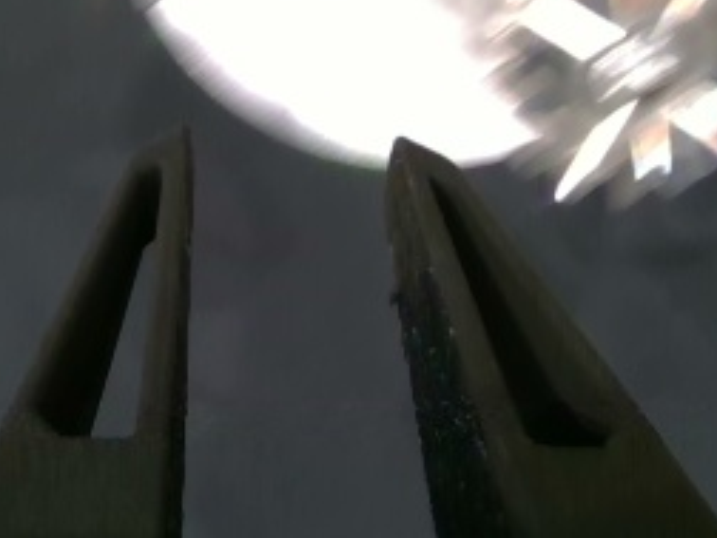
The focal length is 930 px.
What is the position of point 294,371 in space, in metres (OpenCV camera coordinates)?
(-0.018, 0.026, 0.244)

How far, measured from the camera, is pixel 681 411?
0.26 metres

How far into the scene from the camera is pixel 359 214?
227 millimetres

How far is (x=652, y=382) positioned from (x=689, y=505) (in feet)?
0.59

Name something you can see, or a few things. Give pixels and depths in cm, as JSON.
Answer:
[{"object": "starburst gear", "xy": [652, 66], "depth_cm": 21.7}]

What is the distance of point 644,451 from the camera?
0.271 ft

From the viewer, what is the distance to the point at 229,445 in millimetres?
252

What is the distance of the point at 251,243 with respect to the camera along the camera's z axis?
0.751 feet

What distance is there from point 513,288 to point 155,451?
4.2 centimetres

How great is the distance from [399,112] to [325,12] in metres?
0.03

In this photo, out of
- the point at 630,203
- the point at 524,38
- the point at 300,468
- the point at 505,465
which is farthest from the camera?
the point at 300,468

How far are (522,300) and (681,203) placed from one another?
0.488 feet

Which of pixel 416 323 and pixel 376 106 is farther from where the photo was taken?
pixel 376 106

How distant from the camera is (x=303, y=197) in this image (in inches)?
8.86

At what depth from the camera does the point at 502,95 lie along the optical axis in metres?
0.22

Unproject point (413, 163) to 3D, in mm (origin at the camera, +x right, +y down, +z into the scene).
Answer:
(6, -13, 112)

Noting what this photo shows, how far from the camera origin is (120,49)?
0.680ft

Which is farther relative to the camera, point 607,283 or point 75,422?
point 607,283
